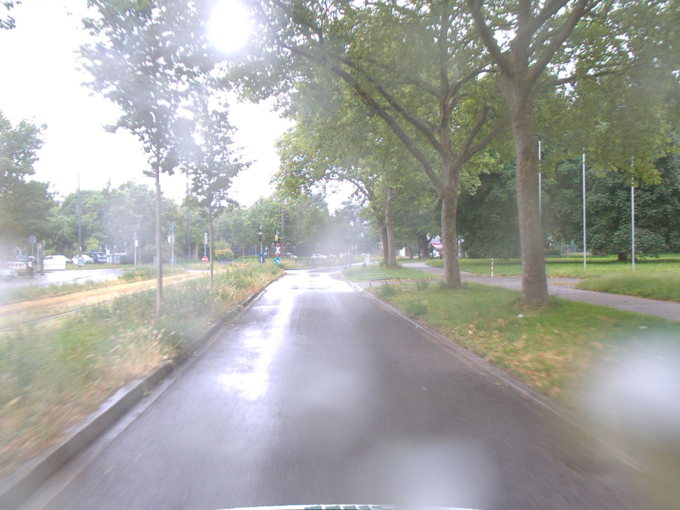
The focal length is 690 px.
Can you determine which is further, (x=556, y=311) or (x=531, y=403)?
(x=556, y=311)

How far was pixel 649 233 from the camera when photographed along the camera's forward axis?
4369 centimetres

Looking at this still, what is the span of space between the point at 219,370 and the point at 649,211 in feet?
134

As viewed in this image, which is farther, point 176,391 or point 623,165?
point 623,165

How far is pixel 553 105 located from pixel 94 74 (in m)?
17.4

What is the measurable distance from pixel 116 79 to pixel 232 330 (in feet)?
16.4

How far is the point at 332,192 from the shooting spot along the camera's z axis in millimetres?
56711

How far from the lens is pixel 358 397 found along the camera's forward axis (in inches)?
291

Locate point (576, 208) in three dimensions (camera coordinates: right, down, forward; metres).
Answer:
(17.12, -3.24, 50.10)

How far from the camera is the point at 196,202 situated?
19.9 metres

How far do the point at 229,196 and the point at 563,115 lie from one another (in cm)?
1563

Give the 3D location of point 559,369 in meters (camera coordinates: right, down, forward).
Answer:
(2.78, 1.38, 8.76)

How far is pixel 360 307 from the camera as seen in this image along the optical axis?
20.0 m

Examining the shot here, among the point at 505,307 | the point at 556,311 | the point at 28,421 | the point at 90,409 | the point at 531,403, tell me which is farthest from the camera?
the point at 505,307

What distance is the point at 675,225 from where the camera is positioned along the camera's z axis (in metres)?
44.6

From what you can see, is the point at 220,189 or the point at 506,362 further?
the point at 220,189

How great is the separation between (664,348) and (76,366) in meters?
7.62

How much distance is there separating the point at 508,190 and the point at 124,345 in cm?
4405

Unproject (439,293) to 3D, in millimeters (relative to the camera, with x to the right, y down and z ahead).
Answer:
(3154, 1179, 21960)

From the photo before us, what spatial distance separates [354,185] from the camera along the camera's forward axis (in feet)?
175

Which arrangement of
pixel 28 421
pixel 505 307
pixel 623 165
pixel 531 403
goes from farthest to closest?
pixel 623 165 → pixel 505 307 → pixel 531 403 → pixel 28 421

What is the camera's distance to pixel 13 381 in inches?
229

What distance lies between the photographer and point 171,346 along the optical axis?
971 centimetres
